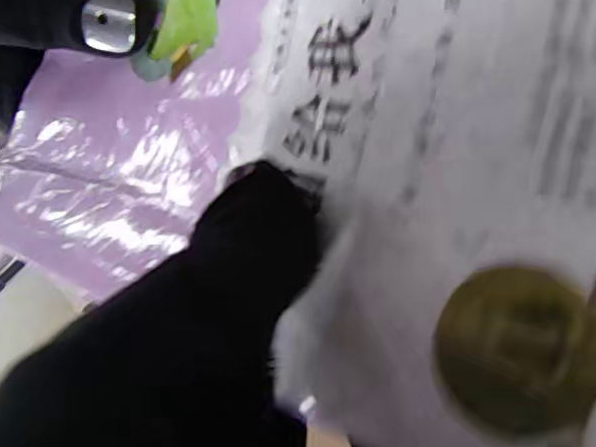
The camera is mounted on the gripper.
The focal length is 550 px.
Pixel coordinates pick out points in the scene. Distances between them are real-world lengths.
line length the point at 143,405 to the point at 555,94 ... 69 mm.
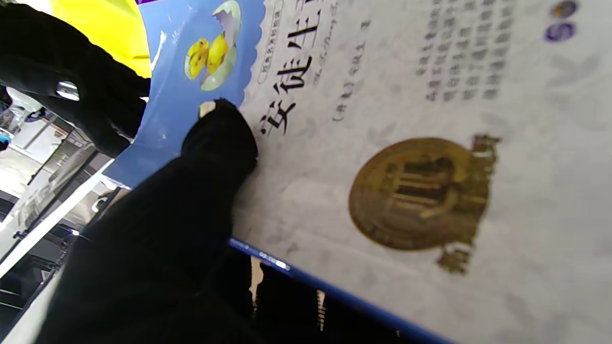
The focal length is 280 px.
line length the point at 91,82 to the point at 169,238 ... 268 mm.
